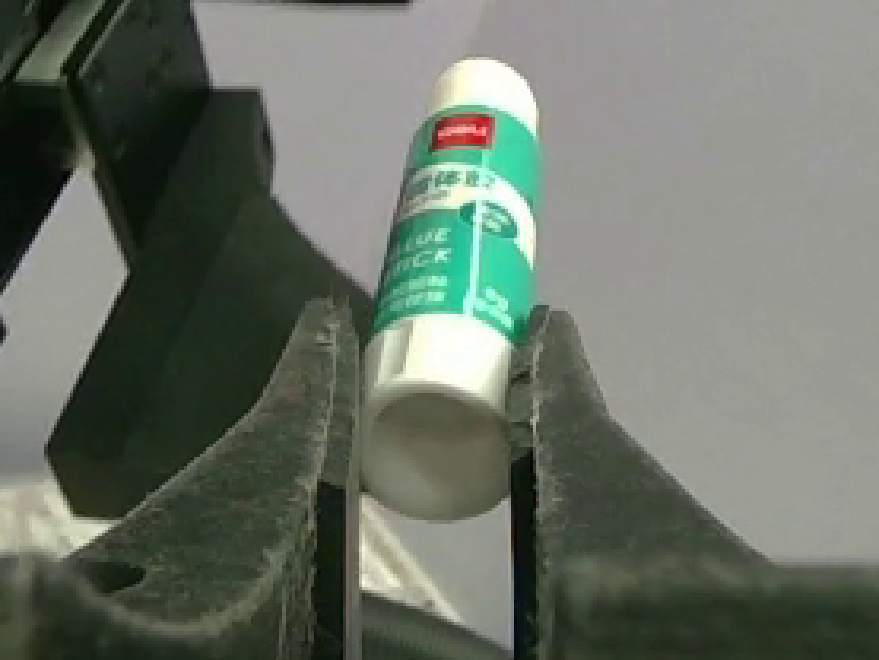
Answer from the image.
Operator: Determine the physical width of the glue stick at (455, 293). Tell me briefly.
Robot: Probably around 0.7 inches.
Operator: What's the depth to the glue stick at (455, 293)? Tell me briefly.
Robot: Estimated at 5.3 inches.
